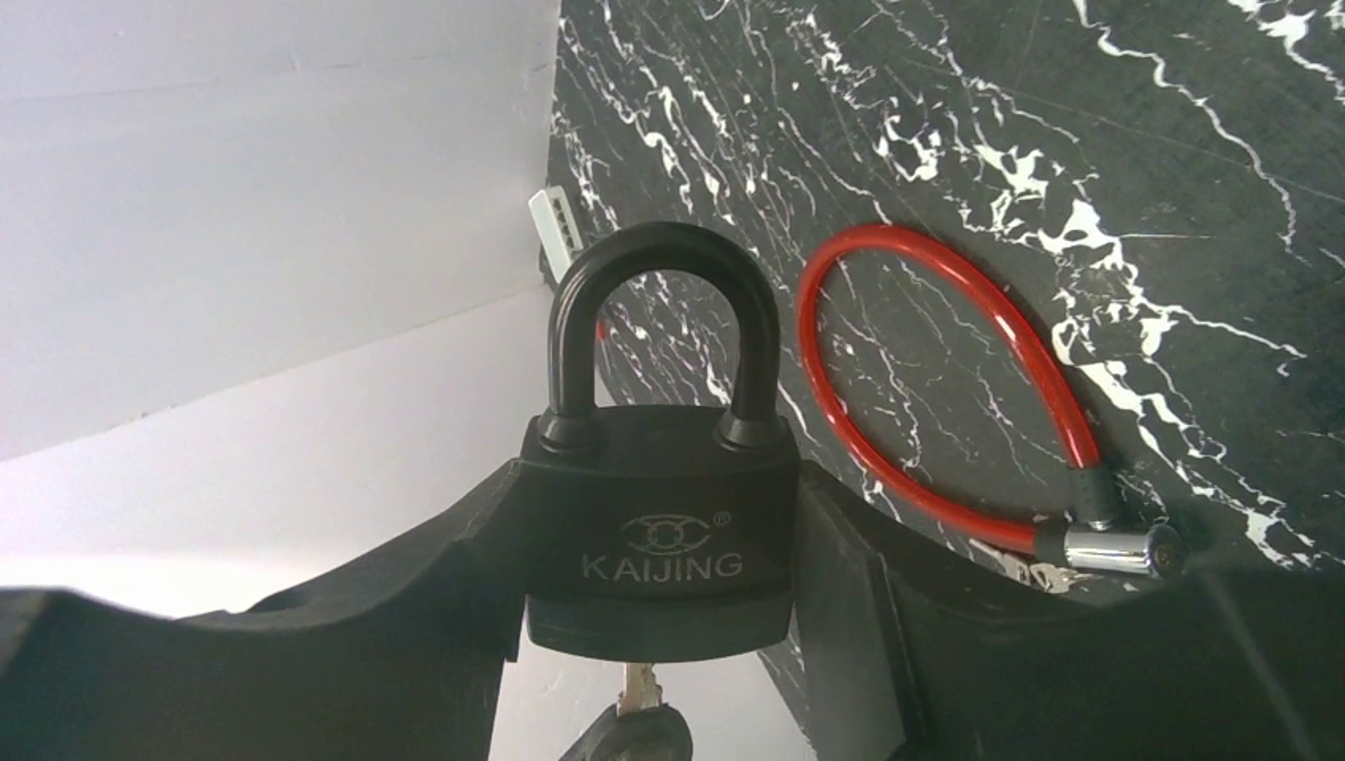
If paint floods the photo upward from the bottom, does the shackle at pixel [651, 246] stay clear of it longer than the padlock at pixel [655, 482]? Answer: yes
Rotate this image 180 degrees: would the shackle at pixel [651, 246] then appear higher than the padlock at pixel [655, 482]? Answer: no
